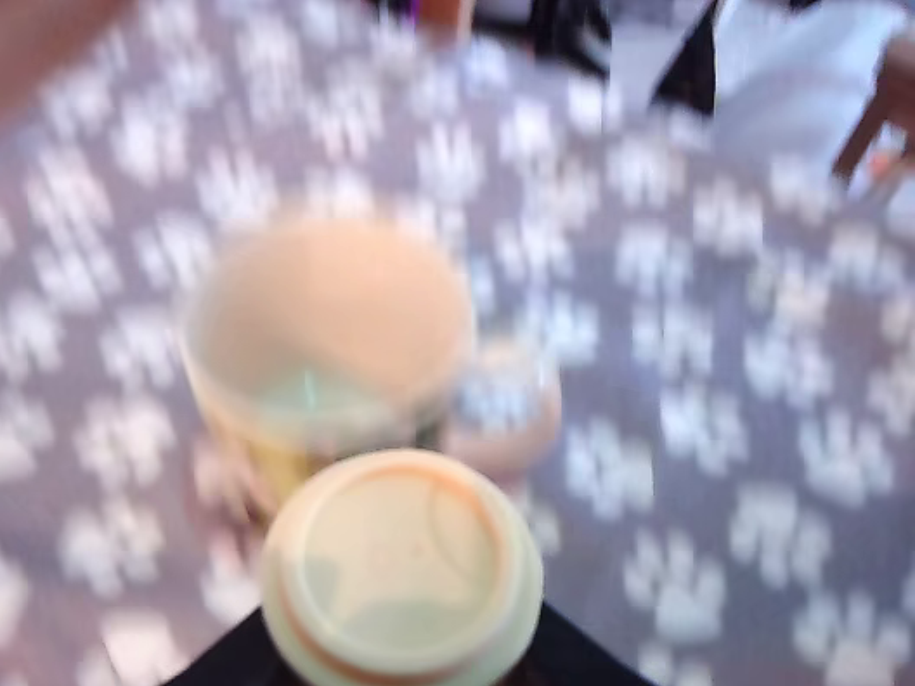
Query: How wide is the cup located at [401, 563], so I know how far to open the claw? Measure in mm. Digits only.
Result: 34
